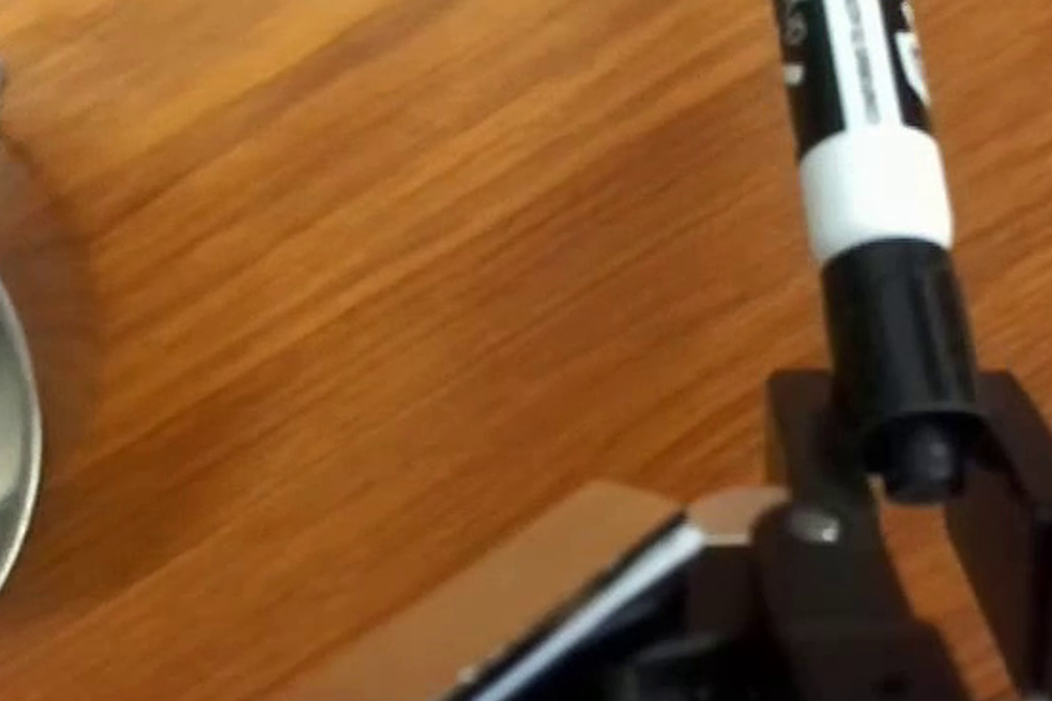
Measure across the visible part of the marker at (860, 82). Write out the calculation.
Physical size ≈ 1.7 cm
Edge pixels: (786, 95), (922, 72)
Size in pixels = √((922 - 786)² + (95 - 72)²) = 138 px
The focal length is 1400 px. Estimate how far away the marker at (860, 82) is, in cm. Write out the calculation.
Depth = focal length · physical size / size in pixels = 1400 · 1.7 / 138 = 17.2 cm
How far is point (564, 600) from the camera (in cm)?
11.2
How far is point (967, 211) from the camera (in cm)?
29.3
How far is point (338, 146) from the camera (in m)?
0.265
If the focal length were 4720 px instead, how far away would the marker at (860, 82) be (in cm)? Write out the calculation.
Depth = focal length · physical size / size in pixels = 4720 · 1.7 / 138 = 58.1 cm
